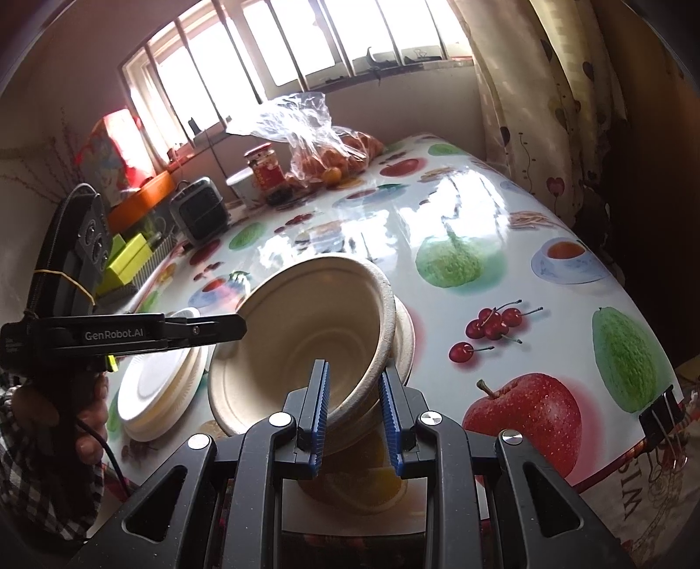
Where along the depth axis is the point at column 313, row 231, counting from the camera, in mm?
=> The camera is 392 mm from the point at column 313, row 231.
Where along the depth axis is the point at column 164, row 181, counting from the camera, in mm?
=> The camera is 671 mm from the point at column 164, row 181.
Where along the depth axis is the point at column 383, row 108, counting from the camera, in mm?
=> The camera is 605 mm from the point at column 383, row 108.
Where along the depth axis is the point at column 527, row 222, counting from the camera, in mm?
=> The camera is 245 mm from the point at column 527, row 222.
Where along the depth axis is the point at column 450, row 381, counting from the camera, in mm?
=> The camera is 171 mm from the point at column 450, row 381.
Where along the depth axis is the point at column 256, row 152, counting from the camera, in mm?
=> The camera is 467 mm from the point at column 256, row 152.
